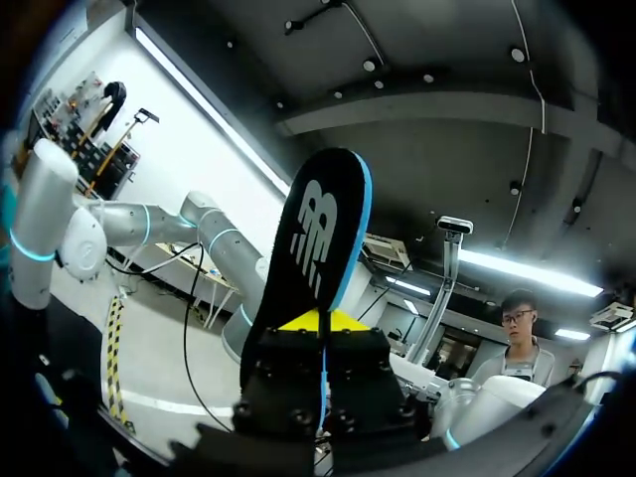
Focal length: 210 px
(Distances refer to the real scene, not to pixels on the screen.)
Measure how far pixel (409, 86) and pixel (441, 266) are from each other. Roughly 323 cm.
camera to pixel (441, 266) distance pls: Roughly 351 cm.
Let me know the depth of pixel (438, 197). Roughly 272 cm.
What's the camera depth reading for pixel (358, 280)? Roughly 506 cm.
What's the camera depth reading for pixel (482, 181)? Roughly 201 cm.
